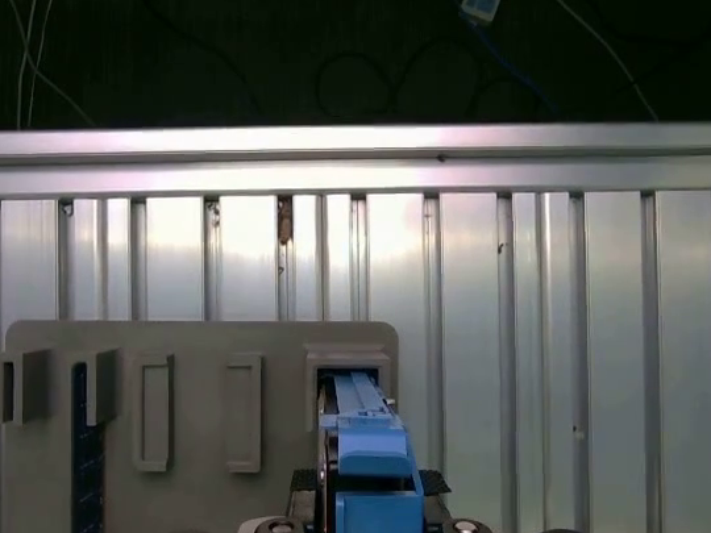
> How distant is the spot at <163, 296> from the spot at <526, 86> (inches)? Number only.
42.5
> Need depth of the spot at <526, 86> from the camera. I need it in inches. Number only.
45.7
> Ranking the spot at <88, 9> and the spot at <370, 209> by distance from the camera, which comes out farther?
spot at <88, 9>
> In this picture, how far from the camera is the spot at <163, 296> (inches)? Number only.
10.9
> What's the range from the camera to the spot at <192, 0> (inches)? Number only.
44.7
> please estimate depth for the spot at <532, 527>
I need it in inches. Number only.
11.0
